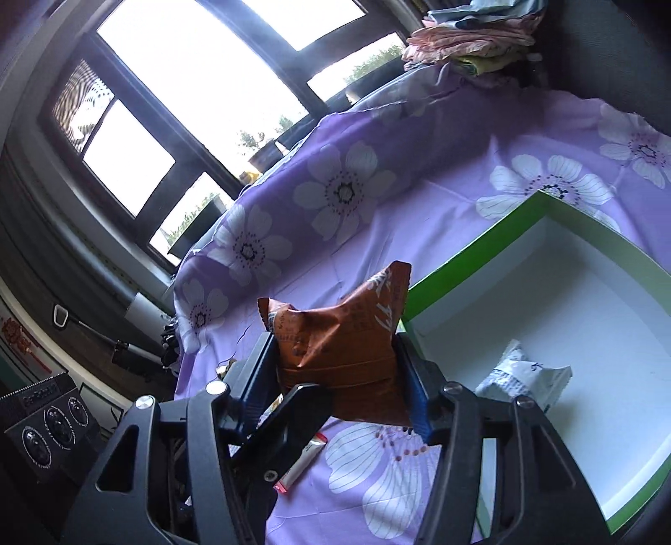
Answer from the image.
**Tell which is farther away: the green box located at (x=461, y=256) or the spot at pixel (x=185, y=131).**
the spot at pixel (x=185, y=131)

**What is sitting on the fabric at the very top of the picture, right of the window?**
It is a stack of folded cloths or clothes.

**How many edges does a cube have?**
A cube has twelve edges.

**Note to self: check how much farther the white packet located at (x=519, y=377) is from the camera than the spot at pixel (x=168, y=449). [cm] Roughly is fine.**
~8 cm

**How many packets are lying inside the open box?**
There is one packet inside the box.

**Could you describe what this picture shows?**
A black gripper holds a shiny orange-brown packet above a purple flowered cloth, next to an open green-rimmed box and near a bright window.

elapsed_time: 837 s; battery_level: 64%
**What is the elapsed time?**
837 s

